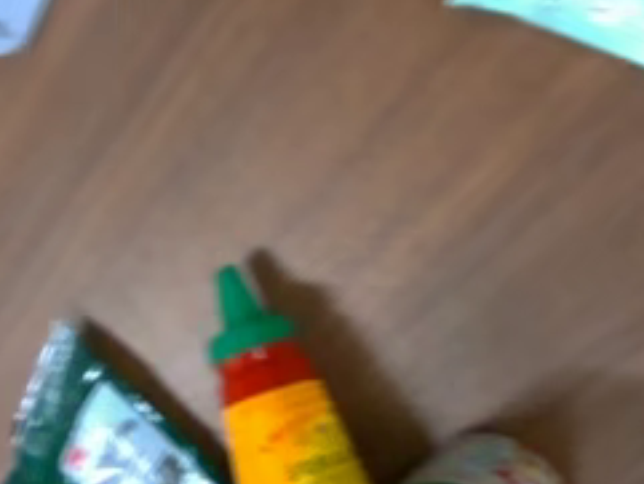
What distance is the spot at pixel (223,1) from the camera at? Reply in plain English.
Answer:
The spot at pixel (223,1) sits about 39.9 centimetres away.
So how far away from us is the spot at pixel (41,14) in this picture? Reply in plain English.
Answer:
Roughly 44.8 centimetres from the viewpoint.
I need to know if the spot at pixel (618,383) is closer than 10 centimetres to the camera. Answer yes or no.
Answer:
no
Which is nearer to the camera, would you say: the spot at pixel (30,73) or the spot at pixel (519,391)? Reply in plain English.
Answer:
The spot at pixel (519,391) is in front.
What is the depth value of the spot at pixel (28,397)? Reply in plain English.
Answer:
The camera is 48.6 centimetres from the spot at pixel (28,397).
